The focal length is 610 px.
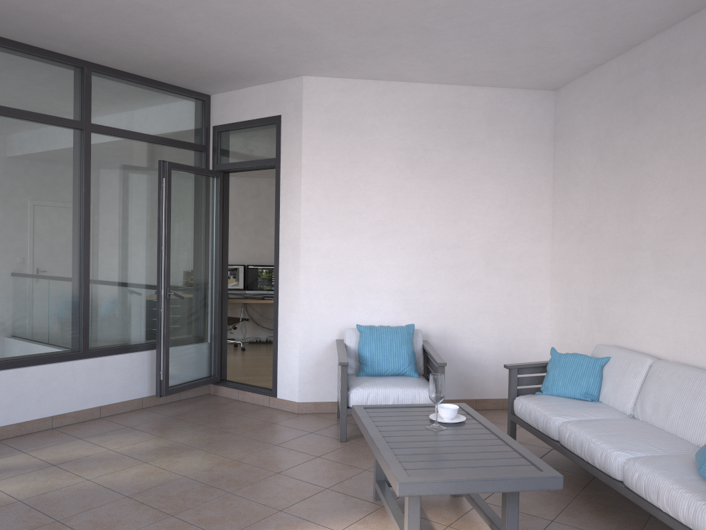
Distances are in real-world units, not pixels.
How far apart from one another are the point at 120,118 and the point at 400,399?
3291mm

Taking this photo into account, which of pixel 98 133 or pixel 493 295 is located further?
pixel 493 295

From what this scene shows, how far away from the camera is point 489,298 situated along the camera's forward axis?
5.51m

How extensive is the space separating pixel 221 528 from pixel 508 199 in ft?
12.2

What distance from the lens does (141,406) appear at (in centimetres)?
535

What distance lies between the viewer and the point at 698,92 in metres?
3.72

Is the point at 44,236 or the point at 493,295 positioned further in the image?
the point at 493,295

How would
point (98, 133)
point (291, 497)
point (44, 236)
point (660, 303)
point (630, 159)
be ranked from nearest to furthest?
point (291, 497), point (660, 303), point (630, 159), point (44, 236), point (98, 133)

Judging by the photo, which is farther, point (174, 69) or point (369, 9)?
point (174, 69)

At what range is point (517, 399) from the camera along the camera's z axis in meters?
4.36

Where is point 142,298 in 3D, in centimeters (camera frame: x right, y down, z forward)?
(-186, 30, 540)

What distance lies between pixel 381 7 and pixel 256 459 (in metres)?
3.01

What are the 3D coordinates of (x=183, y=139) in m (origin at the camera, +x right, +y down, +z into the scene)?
(-1.58, -1.18, 5.72)

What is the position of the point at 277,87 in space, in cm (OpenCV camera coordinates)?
(-67, -156, 541)

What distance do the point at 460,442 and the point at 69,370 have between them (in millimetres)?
3301

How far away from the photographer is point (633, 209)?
437 cm

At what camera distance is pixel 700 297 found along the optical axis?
3683 millimetres

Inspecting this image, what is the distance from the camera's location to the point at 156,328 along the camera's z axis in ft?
18.1

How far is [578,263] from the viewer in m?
5.10

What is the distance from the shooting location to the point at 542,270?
220 inches

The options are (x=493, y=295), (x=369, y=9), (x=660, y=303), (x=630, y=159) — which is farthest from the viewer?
(x=493, y=295)

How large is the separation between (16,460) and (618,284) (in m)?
4.35

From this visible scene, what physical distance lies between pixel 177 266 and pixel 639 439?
3.84 m
